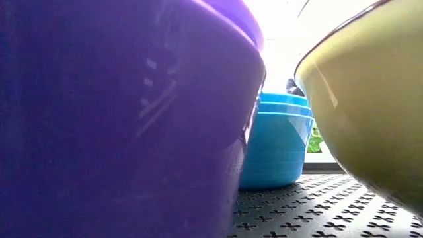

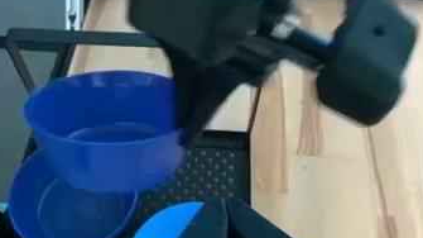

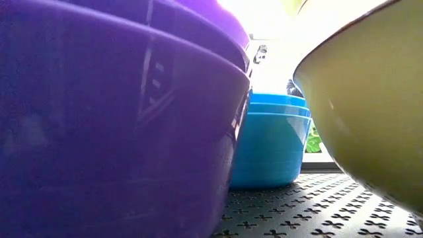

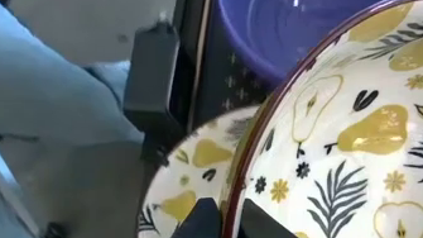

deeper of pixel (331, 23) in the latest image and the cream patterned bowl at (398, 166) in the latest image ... Pixel (331, 23) in the latest image.
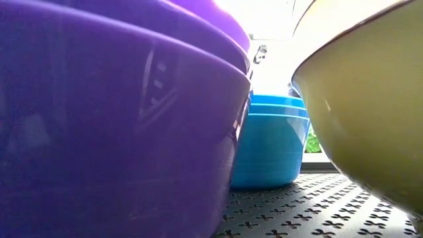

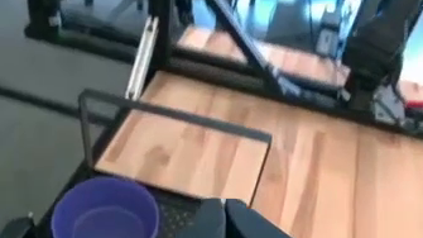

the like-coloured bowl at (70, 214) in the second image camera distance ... 16in.
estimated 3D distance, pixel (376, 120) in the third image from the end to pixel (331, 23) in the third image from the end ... 5in.
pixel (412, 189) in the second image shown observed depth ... 18in.
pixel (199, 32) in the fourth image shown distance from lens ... 11in.
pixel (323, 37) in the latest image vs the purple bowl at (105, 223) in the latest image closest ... The purple bowl at (105, 223) in the latest image.
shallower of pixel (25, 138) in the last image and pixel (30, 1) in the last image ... Pixel (30, 1) in the last image.
